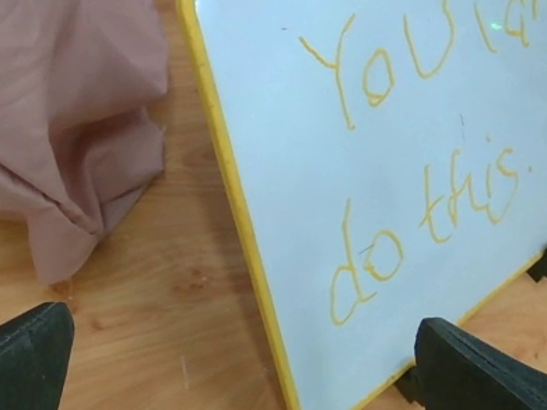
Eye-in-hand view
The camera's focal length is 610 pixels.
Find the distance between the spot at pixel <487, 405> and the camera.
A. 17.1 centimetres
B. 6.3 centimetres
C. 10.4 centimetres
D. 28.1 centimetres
C
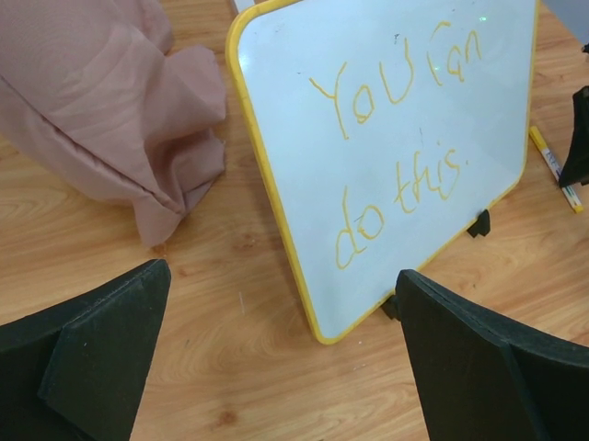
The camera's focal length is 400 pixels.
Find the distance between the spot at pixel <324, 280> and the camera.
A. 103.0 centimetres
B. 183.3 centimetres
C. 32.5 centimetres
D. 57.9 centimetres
C
